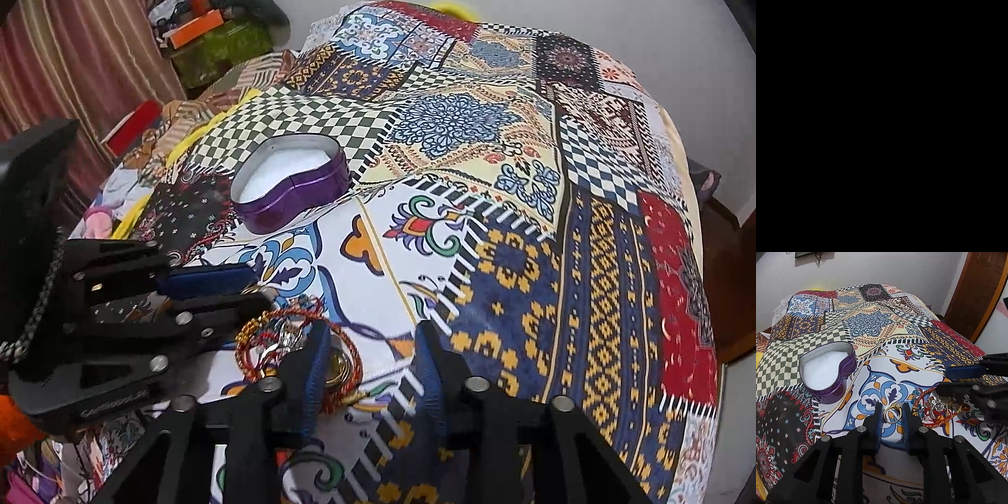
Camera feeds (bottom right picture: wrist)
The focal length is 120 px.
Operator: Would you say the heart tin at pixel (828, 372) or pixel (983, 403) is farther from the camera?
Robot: The heart tin at pixel (828, 372) is deeper.
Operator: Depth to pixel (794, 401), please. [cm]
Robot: About 15.6 cm from the camera.
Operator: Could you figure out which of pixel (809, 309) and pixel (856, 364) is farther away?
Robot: Probably pixel (809, 309).
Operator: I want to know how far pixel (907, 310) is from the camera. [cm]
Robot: That's 47.4 cm.
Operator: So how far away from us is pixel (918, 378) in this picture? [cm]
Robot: 15.3 cm or so.
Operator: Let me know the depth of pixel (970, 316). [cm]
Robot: The camera is 124.0 cm from pixel (970, 316).
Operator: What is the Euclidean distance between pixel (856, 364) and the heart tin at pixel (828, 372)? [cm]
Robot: It's about 5.3 cm.
